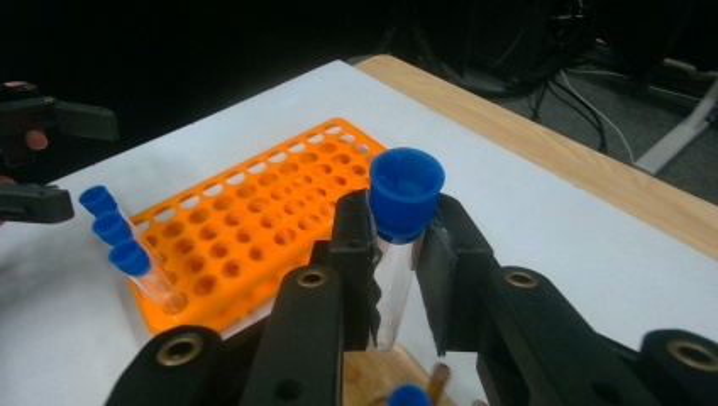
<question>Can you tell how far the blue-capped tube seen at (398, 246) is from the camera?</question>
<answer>Approx. 81 mm.</answer>
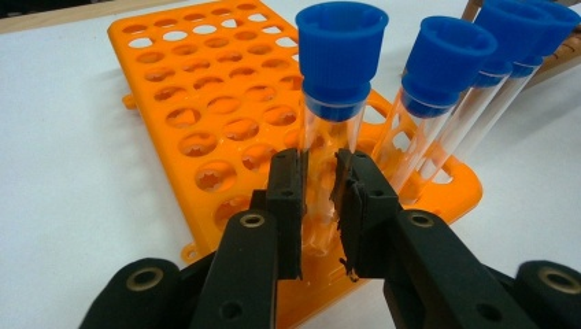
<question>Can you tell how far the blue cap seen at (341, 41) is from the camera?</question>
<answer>Approx. 50 mm.</answer>
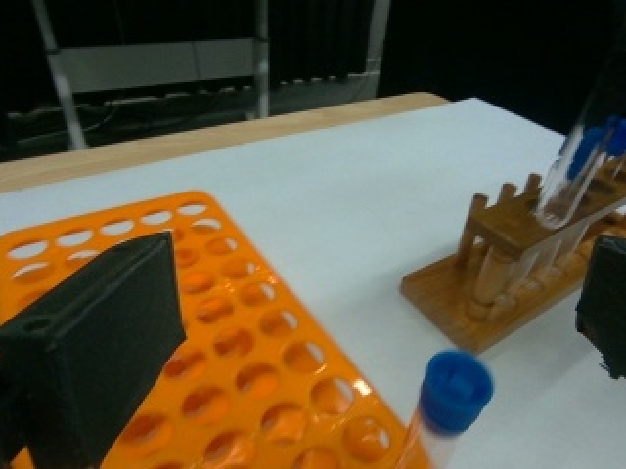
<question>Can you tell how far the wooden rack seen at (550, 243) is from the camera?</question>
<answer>Approx. 216 mm.</answer>
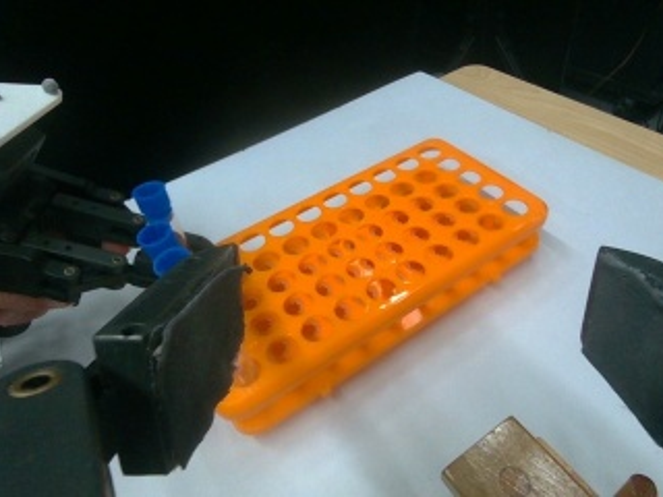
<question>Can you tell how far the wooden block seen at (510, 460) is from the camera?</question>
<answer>Approx. 154 mm.</answer>
